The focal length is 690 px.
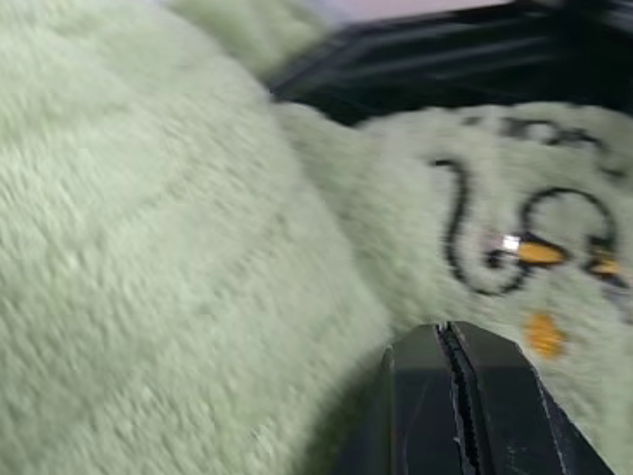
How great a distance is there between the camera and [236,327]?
7.9 cm

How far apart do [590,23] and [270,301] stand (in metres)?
0.098

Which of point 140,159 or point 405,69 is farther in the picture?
point 405,69

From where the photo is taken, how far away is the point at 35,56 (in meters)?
0.085

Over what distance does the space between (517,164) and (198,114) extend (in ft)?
0.185

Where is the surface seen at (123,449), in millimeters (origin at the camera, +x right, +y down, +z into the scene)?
(-19, 21, 66)

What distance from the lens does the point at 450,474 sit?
0.061 meters

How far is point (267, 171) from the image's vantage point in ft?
0.329

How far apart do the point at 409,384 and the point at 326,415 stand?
13mm

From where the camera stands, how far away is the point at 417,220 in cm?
10.9

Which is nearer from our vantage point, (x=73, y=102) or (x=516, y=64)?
(x=73, y=102)

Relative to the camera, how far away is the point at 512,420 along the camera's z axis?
0.218 ft

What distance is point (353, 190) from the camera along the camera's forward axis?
113 mm

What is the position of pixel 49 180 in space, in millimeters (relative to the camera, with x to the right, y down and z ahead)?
(-28, -6, 76)

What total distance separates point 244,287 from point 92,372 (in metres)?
0.022

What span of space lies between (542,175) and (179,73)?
0.063 metres

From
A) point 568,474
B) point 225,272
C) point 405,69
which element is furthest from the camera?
point 405,69

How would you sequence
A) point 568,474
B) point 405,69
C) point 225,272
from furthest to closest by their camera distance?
point 405,69
point 225,272
point 568,474

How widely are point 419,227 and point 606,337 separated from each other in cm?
3.5

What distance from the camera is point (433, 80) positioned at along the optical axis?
5.60 inches

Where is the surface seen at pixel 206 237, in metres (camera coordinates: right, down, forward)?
(-0.013, 0.000, 0.084)

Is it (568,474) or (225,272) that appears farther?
(225,272)

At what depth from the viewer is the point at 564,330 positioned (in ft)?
0.334
